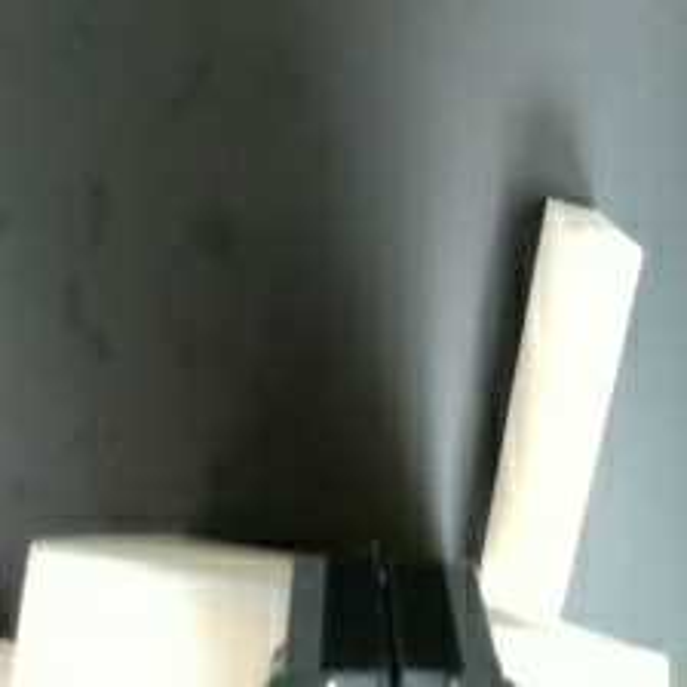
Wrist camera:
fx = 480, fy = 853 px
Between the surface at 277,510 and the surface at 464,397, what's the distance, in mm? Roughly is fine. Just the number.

85

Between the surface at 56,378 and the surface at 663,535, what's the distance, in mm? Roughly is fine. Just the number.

266

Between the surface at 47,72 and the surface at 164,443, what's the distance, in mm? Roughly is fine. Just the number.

88

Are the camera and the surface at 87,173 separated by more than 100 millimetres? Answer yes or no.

yes

